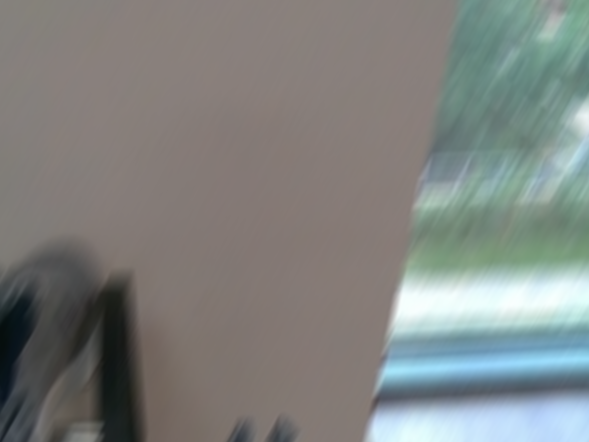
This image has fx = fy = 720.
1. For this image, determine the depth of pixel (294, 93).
about 52.2cm
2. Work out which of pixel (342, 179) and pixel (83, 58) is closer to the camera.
pixel (83, 58)
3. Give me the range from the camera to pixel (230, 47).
about 49.6cm
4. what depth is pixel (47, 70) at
about 47.6cm
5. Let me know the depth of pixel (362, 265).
about 60.7cm
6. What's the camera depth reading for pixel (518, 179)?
about 118.4cm
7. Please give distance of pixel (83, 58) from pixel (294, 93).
about 14.9cm
